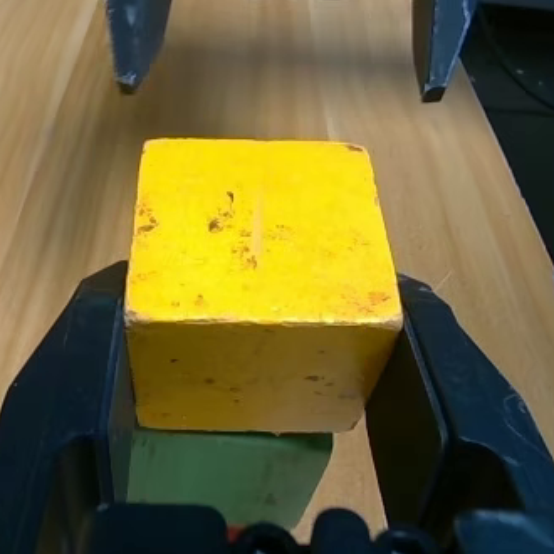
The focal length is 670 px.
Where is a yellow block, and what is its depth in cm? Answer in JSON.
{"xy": [264, 306], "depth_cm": 9.4}
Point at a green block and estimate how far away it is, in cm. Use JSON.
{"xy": [257, 477], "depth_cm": 12.9}
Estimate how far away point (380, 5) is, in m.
0.455
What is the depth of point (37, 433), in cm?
7.8
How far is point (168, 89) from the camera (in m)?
0.361
